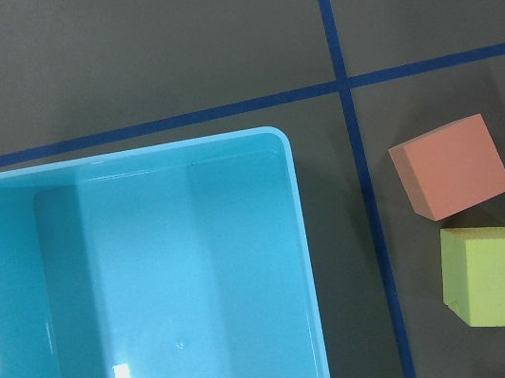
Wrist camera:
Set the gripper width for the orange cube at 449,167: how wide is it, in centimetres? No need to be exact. To grasp the orange cube at 449,167, the gripper must open about 8 centimetres.
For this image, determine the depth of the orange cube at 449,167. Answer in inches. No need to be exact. The orange cube at 449,167 appears at a camera distance of 13 inches.
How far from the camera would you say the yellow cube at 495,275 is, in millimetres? The depth of the yellow cube at 495,275 is 326 millimetres.
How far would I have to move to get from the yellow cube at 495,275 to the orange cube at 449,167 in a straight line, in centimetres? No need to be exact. The Euclidean distance from the yellow cube at 495,275 to the orange cube at 449,167 measures 9 centimetres.
